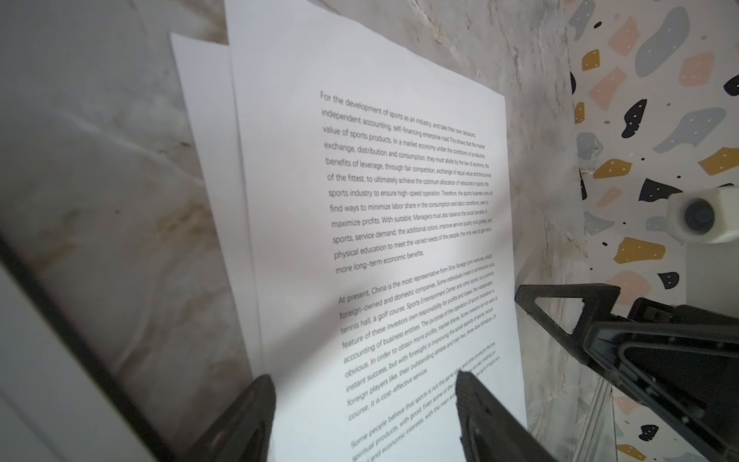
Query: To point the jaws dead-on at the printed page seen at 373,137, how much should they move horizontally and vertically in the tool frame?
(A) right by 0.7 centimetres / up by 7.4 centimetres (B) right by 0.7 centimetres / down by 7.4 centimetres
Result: A
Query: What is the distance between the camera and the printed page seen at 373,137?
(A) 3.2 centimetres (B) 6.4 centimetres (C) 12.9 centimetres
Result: C
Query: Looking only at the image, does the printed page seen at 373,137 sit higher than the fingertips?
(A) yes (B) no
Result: A
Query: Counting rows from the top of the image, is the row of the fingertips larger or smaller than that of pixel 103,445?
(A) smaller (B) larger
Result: A
